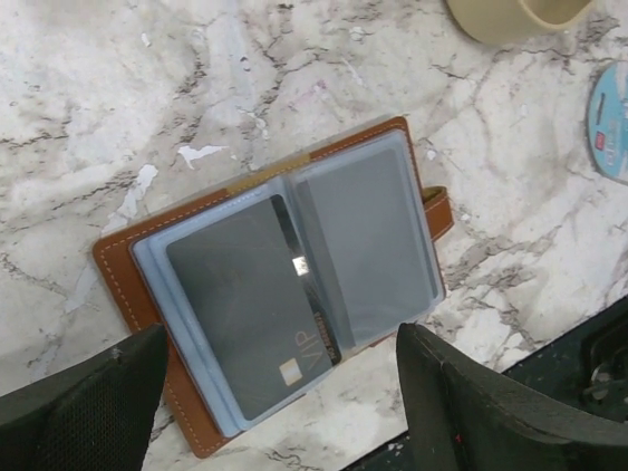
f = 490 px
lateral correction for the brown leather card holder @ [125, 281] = left
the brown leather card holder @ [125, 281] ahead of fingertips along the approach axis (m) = 0.033
